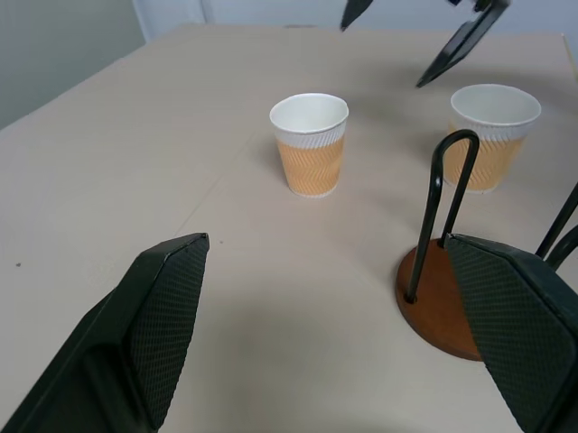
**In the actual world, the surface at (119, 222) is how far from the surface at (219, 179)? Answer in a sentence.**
The 3D distance between the surface at (119, 222) and the surface at (219, 179) comes to 12 cm.

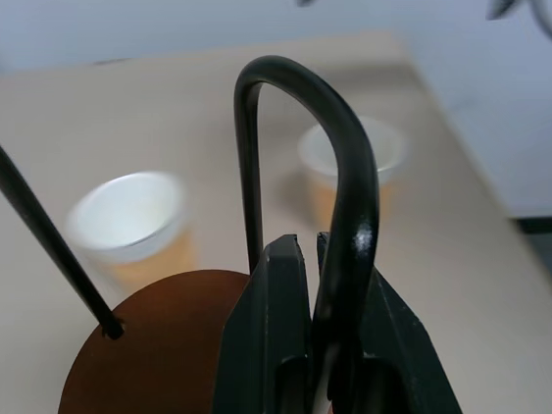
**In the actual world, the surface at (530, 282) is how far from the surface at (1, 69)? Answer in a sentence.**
The 3D distance between the surface at (530, 282) and the surface at (1, 69) comes to 104 cm.

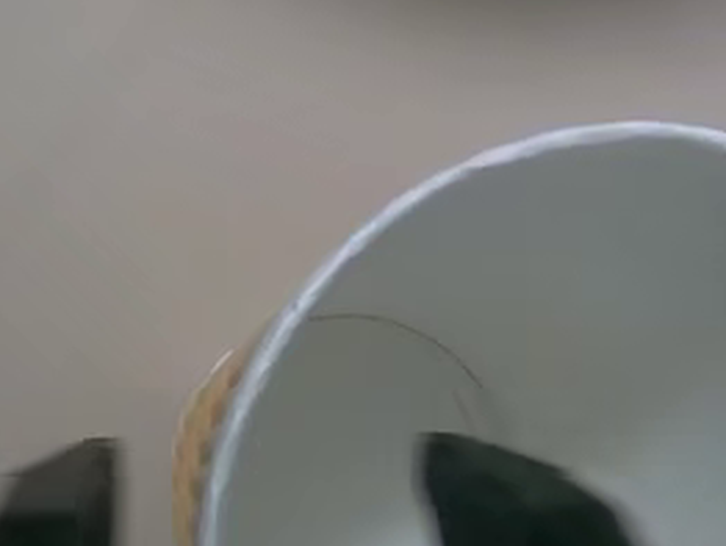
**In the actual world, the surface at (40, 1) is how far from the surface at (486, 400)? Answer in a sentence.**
The 3D distance between the surface at (40, 1) and the surface at (486, 400) comes to 9 cm.

